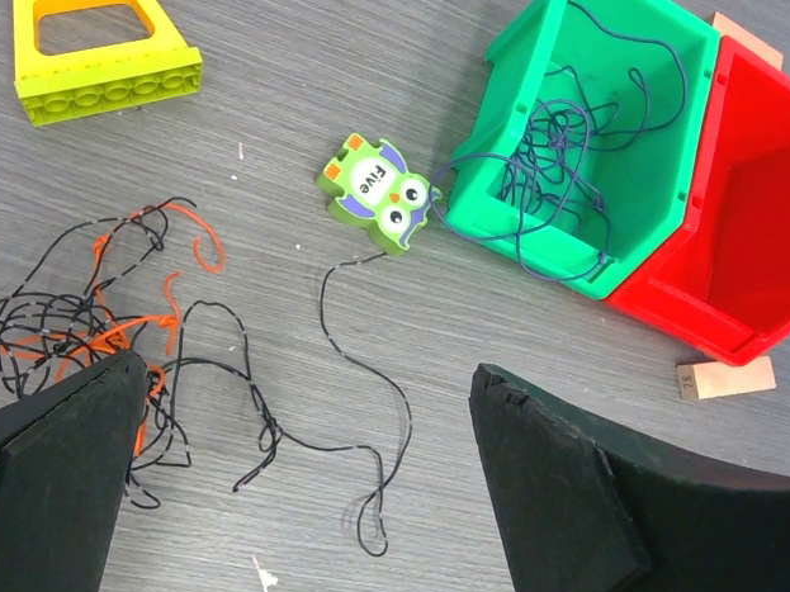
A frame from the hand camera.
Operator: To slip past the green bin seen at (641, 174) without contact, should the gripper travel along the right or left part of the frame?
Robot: left
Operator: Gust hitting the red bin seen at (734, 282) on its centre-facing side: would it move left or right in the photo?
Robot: right
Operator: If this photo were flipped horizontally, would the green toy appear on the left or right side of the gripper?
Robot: left
